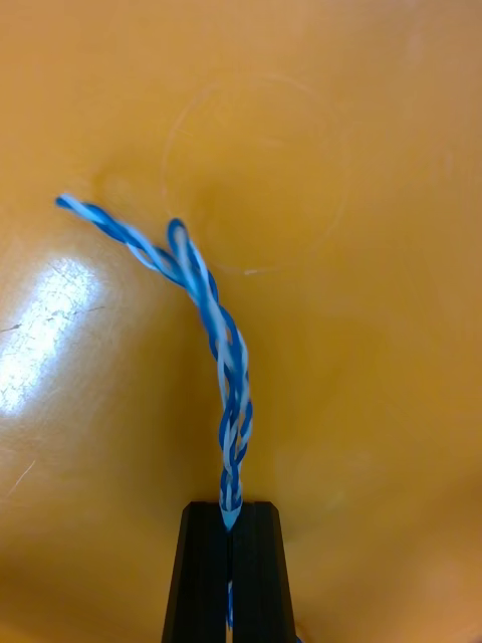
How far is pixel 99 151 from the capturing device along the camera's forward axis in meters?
0.069

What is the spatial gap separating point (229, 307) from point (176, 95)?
3.8 cm

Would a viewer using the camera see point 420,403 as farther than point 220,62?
Yes

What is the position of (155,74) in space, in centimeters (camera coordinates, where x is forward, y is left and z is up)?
(6.4, 1.3, 4.0)

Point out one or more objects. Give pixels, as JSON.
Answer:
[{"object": "cable", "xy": [217, 324]}]

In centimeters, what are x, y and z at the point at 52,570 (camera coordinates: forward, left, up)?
(11.1, 5.1, -7.1)

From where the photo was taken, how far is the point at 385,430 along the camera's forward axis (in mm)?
90

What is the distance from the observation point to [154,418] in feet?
0.295

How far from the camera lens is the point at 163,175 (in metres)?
0.070

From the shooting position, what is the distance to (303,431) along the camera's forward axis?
0.090 metres

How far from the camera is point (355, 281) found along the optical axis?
76 mm

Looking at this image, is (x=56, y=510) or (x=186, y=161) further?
(x=56, y=510)

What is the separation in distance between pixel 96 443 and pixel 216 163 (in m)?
0.068

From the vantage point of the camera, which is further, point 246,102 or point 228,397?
point 228,397

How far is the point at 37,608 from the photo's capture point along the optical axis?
0.118 meters

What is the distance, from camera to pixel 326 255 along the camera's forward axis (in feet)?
0.244

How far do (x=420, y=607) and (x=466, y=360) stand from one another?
81 millimetres
